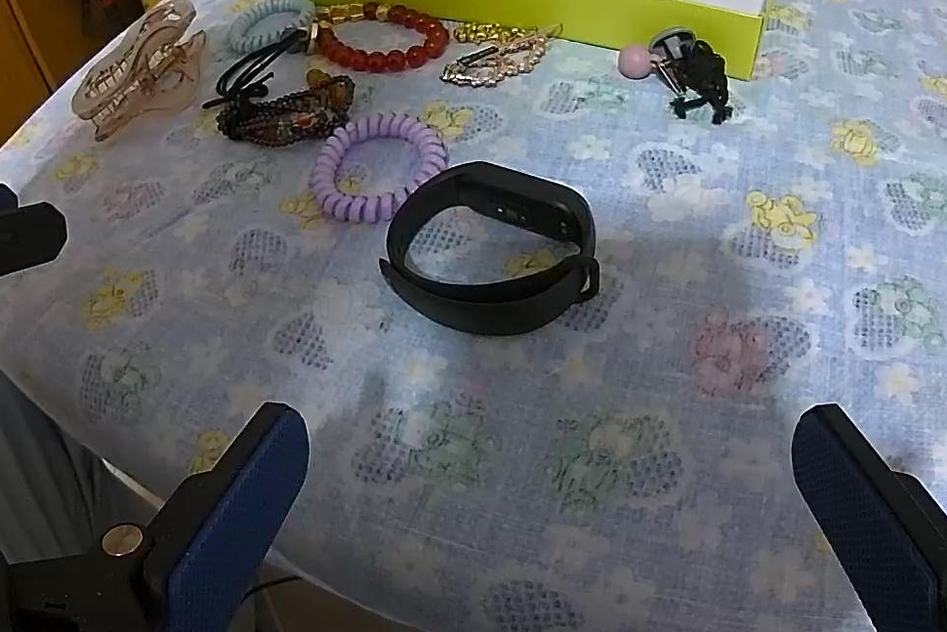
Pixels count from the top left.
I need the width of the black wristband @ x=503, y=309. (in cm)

The width across the black wristband @ x=503, y=309 works out to 6.8 cm.

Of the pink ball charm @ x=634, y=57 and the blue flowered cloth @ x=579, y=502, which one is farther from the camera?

As for the blue flowered cloth @ x=579, y=502 and the pink ball charm @ x=634, y=57, the farther away is the pink ball charm.

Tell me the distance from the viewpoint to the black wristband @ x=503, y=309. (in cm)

In this image, the depth of the black wristband @ x=503, y=309 is roughly 16.3 cm.

